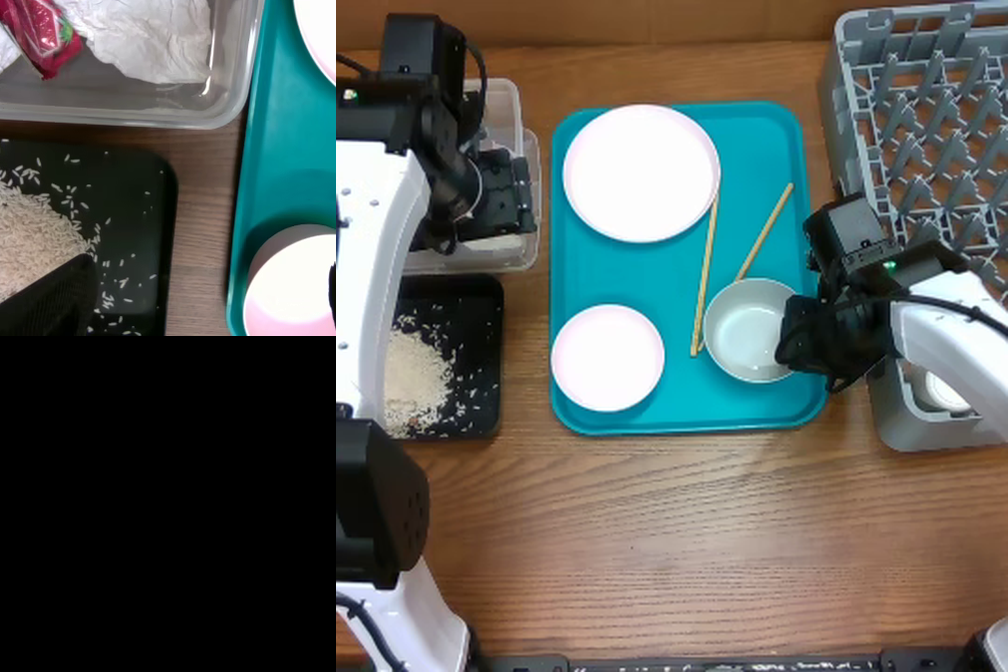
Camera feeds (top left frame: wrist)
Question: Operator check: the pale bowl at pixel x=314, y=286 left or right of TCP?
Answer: Right.

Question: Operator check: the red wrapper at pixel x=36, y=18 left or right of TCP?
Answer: Left.

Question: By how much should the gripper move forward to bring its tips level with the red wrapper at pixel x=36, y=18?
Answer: Something like 14.4 centimetres.

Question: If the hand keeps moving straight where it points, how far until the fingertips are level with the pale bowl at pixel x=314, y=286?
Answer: About 13.6 centimetres, forward only.

